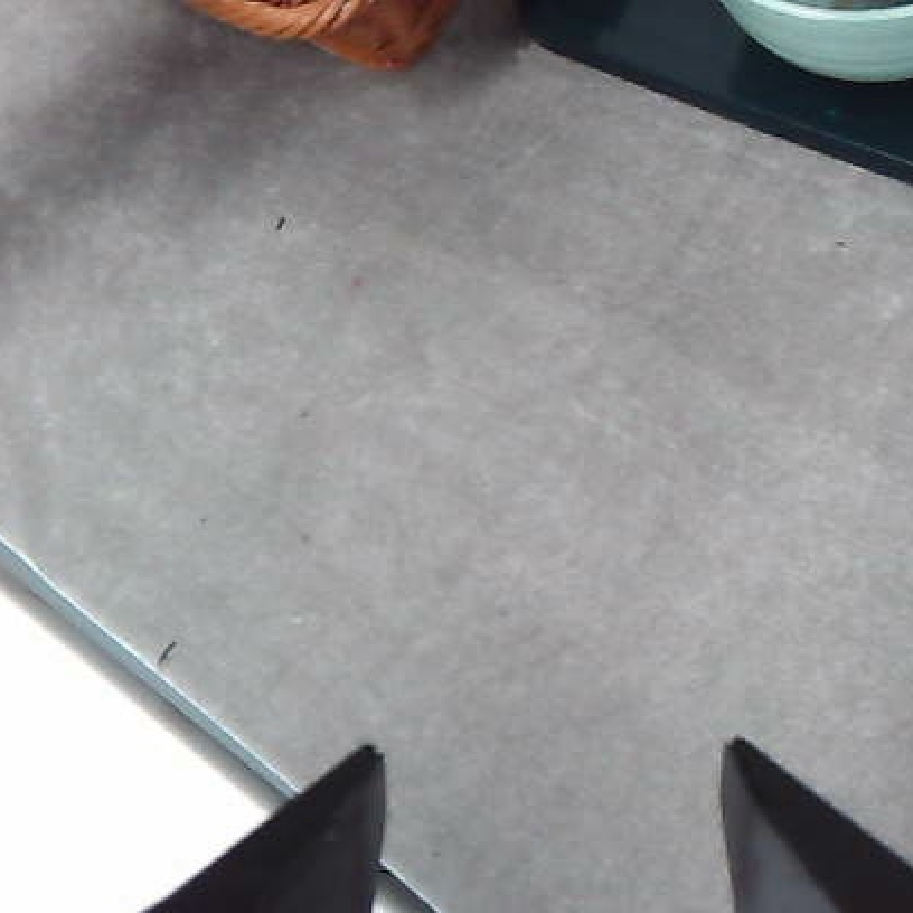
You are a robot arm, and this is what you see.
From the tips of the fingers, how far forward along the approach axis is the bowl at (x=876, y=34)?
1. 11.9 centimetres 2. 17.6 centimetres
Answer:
2. 17.6 centimetres
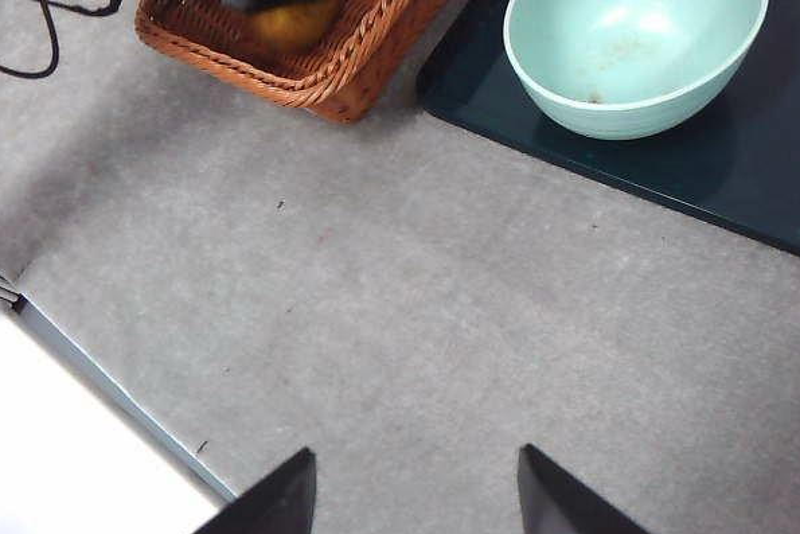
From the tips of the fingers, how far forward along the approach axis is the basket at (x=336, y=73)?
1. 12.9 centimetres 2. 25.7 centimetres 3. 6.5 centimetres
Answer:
2. 25.7 centimetres
